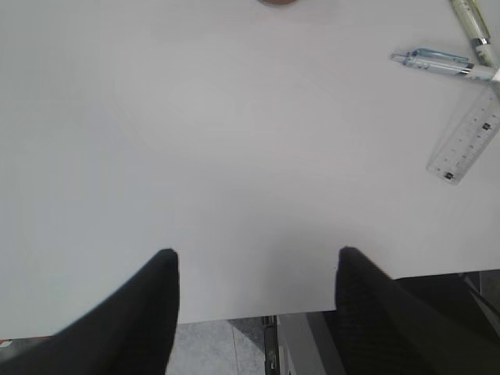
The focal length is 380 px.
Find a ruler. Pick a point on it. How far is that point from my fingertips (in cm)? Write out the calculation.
Where the fingertips would meet: at (257, 275), depth ≈ 12.0 cm
Ruler: at (478, 128), depth ≈ 33.0 cm
Ahead = object depth - fingertip depth = 33.0 - 12.0 = 21.0 cm
Right of the fingertips ≈ 19.1 cm
Down from the fingertips ≈ -7.1 cm
Total distance = √(ahead² + right² + down²) = √(21.0² + 19.1² + (-7.1)²) = 29.3 cm
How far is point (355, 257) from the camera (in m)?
0.11
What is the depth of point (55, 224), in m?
0.35
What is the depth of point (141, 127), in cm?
34.2
